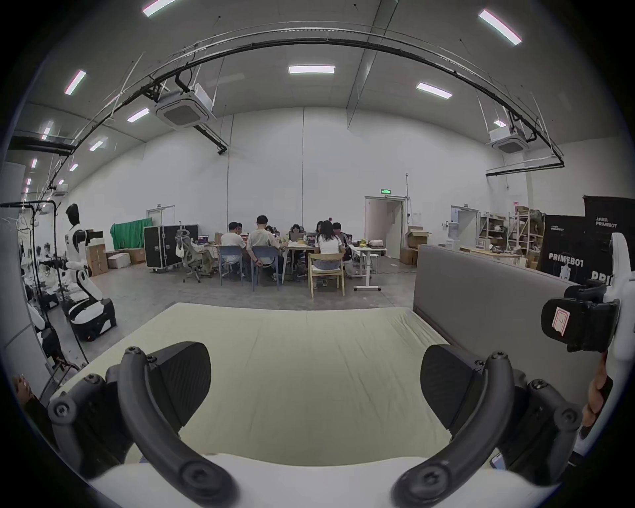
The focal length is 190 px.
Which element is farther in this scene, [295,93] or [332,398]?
[295,93]

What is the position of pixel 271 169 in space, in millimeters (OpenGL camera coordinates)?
(-1494, 2767, -5602)

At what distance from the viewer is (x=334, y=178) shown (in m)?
5.728

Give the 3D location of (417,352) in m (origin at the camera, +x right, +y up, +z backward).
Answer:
(0.520, -0.508, -0.808)

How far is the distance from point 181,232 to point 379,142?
21.199 feet

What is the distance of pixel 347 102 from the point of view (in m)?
4.981

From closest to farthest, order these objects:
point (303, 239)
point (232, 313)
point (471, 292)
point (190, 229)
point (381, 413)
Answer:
point (381, 413) → point (471, 292) → point (232, 313) → point (303, 239) → point (190, 229)

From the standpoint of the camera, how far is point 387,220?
6.628 metres

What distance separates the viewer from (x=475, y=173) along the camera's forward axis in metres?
5.769

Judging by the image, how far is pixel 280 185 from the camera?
5.693m

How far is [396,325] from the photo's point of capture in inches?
43.42

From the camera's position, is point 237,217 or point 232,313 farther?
point 237,217

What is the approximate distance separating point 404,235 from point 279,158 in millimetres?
5027

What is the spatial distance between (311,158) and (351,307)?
16.238 feet

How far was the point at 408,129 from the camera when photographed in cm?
546.8

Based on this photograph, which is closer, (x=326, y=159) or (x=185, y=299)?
(x=185, y=299)

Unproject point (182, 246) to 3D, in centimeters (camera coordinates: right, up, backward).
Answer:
(-276.4, 17.1, -320.6)

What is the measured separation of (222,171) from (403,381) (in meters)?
6.984

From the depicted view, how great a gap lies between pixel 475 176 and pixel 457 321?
8749mm

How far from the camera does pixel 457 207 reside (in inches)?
236.66

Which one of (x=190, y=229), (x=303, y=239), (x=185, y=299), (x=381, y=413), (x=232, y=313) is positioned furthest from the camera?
(x=190, y=229)

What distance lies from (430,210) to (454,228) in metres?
2.383

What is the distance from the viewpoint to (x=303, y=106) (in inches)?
206.06
